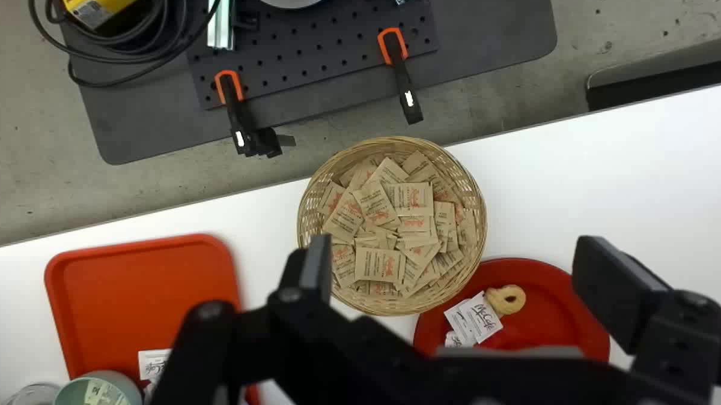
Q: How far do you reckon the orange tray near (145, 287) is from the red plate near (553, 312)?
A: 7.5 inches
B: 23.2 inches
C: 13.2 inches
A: B
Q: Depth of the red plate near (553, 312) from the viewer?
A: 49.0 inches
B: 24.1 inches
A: B
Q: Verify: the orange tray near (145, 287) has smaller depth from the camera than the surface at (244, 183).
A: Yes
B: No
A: A
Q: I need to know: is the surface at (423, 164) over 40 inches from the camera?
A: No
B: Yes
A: A
